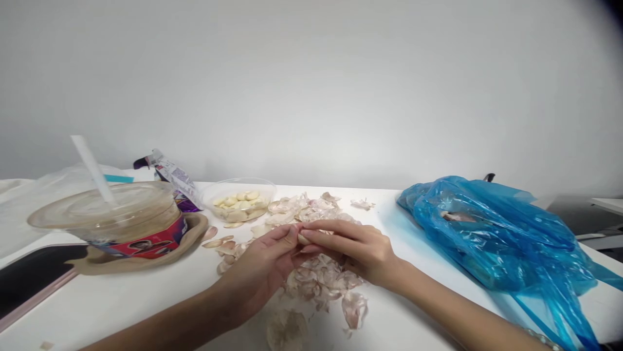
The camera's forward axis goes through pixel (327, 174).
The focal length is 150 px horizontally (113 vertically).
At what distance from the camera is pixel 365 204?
40.8cm

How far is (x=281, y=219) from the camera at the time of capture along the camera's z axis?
300 millimetres

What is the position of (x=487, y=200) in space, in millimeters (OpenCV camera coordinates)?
(318, 69, 306)

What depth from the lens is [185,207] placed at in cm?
31.0

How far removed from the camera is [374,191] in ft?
1.631

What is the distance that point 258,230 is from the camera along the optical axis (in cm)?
28.7

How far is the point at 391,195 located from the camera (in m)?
0.482

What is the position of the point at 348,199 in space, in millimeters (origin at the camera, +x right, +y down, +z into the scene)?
(55, 92, 427)

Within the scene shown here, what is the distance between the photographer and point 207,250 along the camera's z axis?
23.8 cm

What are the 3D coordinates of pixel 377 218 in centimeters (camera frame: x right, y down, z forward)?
(11.6, 13.8, 36.5)

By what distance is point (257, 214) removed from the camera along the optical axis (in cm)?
30.7

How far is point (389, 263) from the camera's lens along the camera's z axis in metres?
0.148
